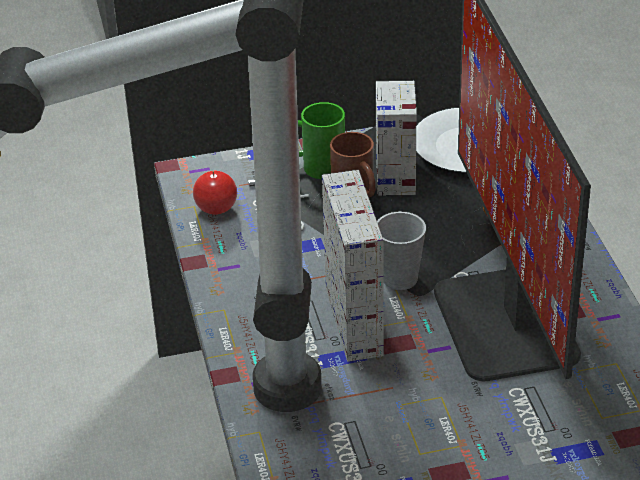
| point [492, 55] z distance from camera | 216 cm. |
| the mug @ [354, 157] range from camera | 251 cm. |
| closer one (point [326, 120], point [289, 345]) | Point [289, 345]. |
